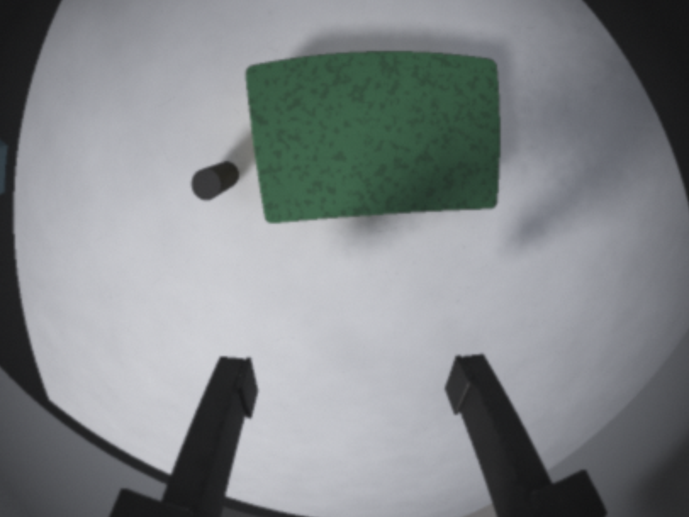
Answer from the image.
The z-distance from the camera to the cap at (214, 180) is 12 cm.
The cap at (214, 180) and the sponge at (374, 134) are 8 cm apart.
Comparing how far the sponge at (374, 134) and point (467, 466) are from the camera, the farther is point (467, 466).
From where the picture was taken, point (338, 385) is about 22 cm away.
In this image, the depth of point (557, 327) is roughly 21 cm.
